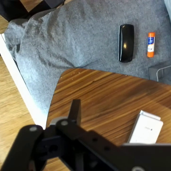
Question: How far is the black case at pixel column 126, row 42 away from the remote control at pixel column 147, row 129? Give it in millimeters. Roughly is fine.
Answer: ~511 millimetres

Question: I'd like to know which is nearer the camera: the black case at pixel column 126, row 42 or the remote control at pixel column 147, row 129.
Answer: The remote control

Question: how wide would u say the black case at pixel column 126, row 42 is
Give it in millimeters. Roughly is fine.
Answer: ~64 millimetres

Question: The black case at pixel column 126, row 42 length? Give it in millimeters. Roughly is fine.
Answer: ~160 millimetres

